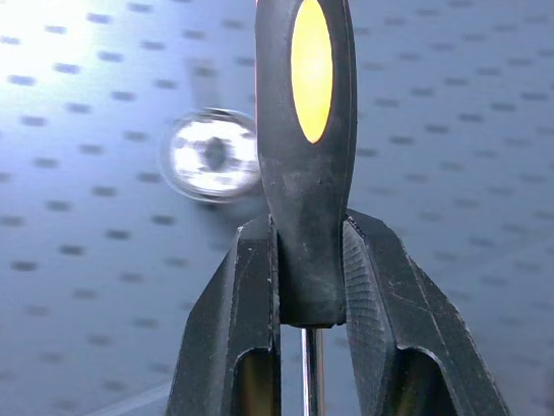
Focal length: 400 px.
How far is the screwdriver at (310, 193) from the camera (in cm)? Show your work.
Physical size: about 1.9 cm
Opposite edges: (265, 193), (348, 193)
Size in pixels = 348 - 265 = 83 px
Depth = focal length * physical size / size in pixels = 400 * 1.9 / 83 = 9.2 cm
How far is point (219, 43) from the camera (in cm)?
23.2
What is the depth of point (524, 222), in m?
0.25
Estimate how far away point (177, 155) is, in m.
0.22
